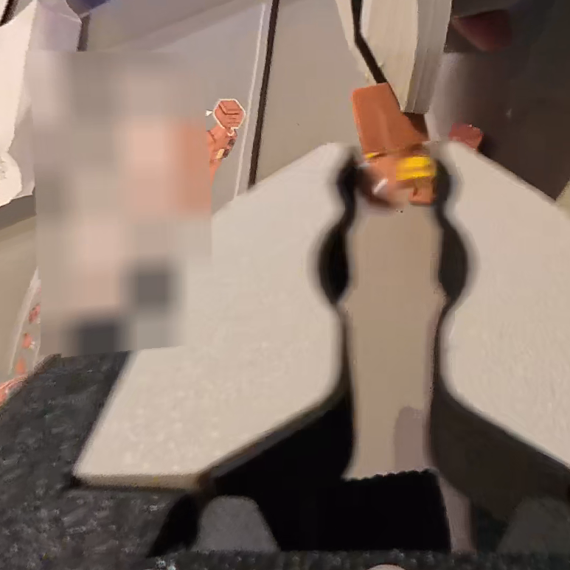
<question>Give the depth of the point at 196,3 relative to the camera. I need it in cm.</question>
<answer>30.6cm.</answer>
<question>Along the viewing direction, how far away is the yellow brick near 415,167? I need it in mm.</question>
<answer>136mm.</answer>
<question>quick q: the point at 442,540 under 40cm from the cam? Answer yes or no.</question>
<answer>Yes.</answer>
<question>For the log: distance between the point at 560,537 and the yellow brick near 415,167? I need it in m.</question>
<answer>0.095m.</answer>
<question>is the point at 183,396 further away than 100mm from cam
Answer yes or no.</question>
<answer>No.</answer>
